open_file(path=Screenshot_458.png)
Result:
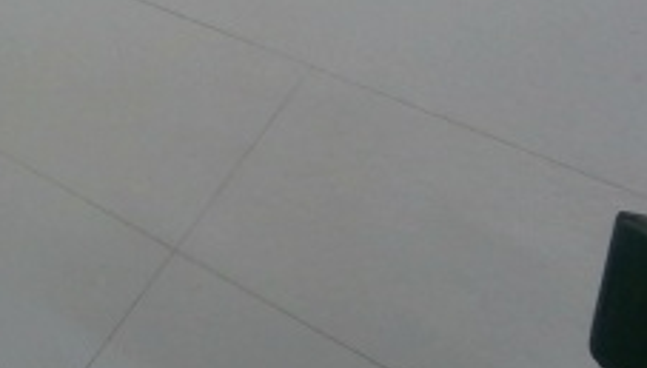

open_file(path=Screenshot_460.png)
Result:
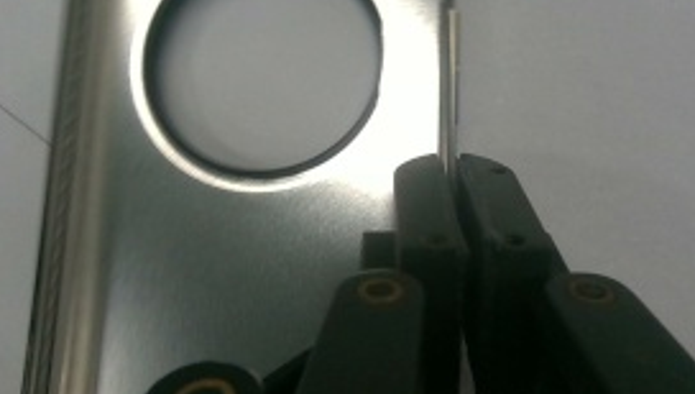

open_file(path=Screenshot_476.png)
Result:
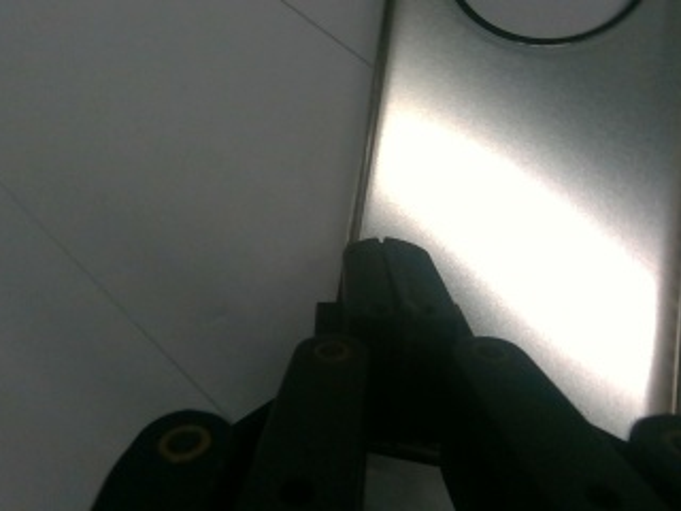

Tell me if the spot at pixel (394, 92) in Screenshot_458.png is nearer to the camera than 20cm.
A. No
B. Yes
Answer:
A
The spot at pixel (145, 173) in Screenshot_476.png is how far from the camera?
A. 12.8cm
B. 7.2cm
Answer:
A
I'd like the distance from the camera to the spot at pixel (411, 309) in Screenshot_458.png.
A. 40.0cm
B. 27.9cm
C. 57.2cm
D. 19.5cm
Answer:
D
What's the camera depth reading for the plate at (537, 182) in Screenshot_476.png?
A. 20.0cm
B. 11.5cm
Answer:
B
